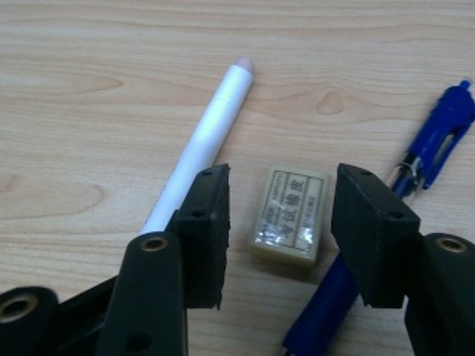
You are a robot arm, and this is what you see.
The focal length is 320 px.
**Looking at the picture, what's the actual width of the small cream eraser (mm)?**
20 mm

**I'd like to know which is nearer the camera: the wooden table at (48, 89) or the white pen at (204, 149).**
The white pen

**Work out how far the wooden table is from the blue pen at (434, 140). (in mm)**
183 mm

